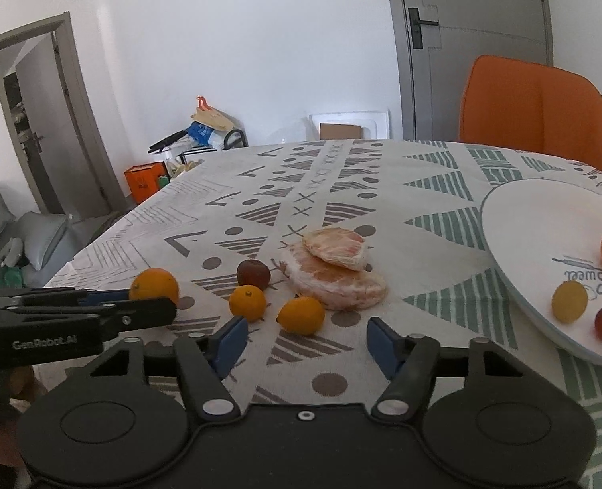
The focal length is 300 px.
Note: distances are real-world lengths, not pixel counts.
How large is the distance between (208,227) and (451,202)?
0.25 metres

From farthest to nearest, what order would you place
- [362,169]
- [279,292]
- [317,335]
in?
[362,169], [279,292], [317,335]

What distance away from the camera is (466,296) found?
171 mm

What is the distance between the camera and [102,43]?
5.482 feet

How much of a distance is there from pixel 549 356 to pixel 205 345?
0.18 metres

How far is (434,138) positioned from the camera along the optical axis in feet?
4.72

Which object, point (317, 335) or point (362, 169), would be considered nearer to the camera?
point (317, 335)

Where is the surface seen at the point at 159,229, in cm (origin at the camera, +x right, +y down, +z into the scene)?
(-16.8, -1.8, 32.7)

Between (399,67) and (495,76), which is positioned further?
(399,67)

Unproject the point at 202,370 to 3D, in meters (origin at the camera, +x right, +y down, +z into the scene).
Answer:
(-0.026, 0.033, 0.070)

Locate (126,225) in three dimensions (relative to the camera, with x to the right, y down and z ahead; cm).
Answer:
(-24.3, -2.7, 36.3)

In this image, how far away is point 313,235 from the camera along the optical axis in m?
0.23

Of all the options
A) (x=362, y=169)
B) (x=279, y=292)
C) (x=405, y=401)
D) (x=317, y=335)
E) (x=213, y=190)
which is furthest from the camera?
(x=213, y=190)

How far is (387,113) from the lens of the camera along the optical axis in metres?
1.46

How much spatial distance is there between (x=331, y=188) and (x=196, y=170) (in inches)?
11.23

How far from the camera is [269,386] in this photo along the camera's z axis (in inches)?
5.92

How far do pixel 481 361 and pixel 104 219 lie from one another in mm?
2922

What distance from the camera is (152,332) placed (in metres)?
0.20

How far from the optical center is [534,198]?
0.645 ft

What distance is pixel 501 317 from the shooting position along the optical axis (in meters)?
0.15

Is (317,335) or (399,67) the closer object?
(317,335)

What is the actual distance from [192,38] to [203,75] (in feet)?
0.96

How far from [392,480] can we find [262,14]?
1898mm
